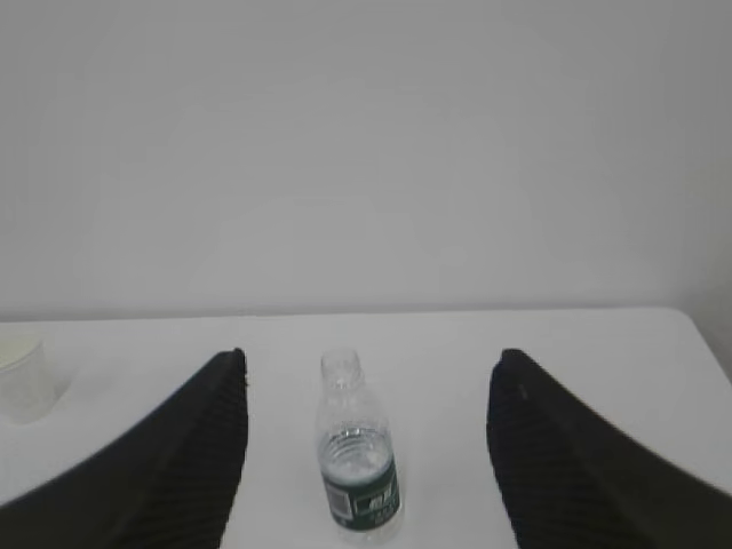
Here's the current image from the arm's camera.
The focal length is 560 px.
The surface at (269,56) from the bottle at (358,460), distance? A rough figure will do.
42 cm
The paper cup at (23,380) from the surface at (404,466), distance? A rough figure will do.
41 cm
The surface at (525,389) from the surface at (251,488), distance? A rough figure will do.
49 cm
The surface at (517,378) from the surface at (167,361), distance? A rough figure will do.
67 cm
Estimate how far from the lens the bottle at (358,460) is. A rough figure will do.
43 cm
